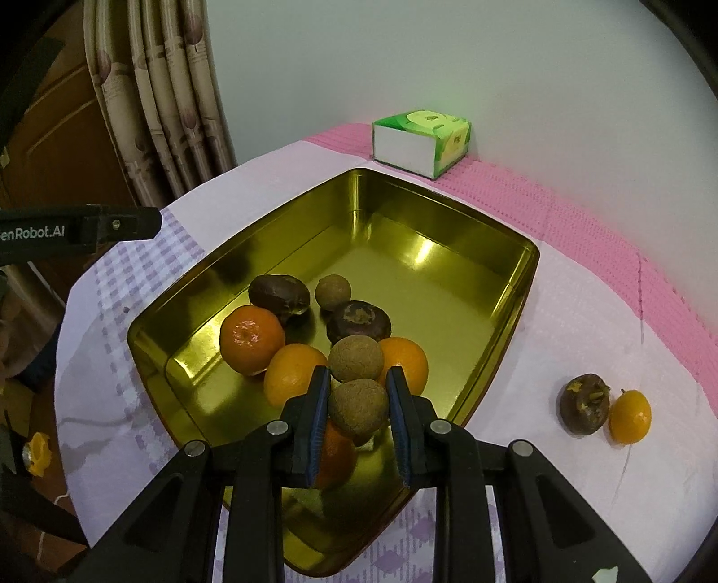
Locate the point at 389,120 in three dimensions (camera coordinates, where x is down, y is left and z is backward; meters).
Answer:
(-0.240, -0.042, -0.303)

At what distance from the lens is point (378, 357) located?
0.116 meters

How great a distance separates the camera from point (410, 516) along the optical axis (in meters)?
0.113

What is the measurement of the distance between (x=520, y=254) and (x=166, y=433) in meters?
0.281

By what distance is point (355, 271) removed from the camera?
0.217 metres

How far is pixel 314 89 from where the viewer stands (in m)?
0.471

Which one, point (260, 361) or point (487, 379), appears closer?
point (487, 379)

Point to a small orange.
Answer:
[629,415]

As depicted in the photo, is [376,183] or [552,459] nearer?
[552,459]

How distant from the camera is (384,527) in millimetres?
77

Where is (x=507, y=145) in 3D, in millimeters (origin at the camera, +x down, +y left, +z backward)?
(-235, -222, -315)

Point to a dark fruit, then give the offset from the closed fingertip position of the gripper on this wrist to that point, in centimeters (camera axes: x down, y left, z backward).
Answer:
(583, 403), offset (2.6, -14.1, 0.8)

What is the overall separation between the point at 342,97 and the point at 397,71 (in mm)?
149

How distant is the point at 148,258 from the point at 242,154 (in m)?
0.838

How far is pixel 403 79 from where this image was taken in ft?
1.127

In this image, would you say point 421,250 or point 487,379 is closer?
point 487,379

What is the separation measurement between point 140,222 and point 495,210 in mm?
327

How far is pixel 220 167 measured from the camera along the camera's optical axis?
90.4 centimetres

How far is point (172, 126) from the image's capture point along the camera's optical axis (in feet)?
2.162
